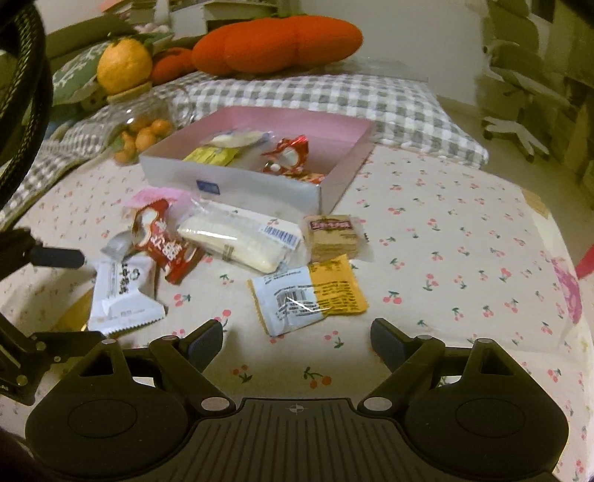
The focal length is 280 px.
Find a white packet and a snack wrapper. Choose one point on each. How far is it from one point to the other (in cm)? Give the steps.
White packet: pixel (124, 303), depth ≈ 17.0 cm
Snack wrapper: pixel (291, 300), depth ≈ 17.7 cm
Gap across the image ≈ 12.0 cm
Depth gap = 17.7 - 17.0 = 0.7 cm
Total distance = √(gap across the image² + depth gap²) = √(12.0² + 0.7²) = 12.0 cm
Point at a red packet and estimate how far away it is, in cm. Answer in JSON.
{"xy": [176, 255], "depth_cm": 20.5}
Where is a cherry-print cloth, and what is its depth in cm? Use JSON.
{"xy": [459, 266], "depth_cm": 21.5}
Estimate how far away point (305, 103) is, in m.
0.396
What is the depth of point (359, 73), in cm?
49.9
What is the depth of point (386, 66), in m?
0.589
